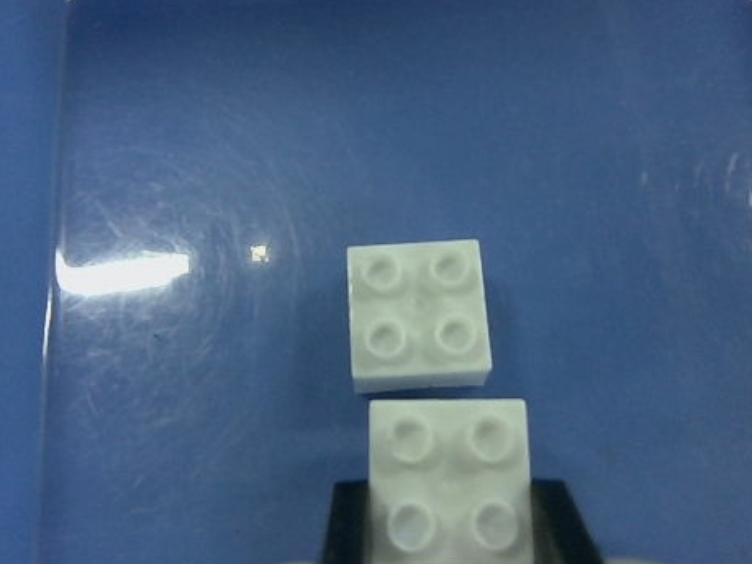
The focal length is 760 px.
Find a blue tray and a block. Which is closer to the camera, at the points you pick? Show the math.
Blue tray: pixel (202, 77), depth ≈ 22.3 cm
Block: pixel (449, 479), depth ≈ 15.2 cm
Compare the depths: 15.2 < 22.3
Closer: block
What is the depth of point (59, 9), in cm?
22.8
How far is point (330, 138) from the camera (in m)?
0.216
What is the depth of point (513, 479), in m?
0.151
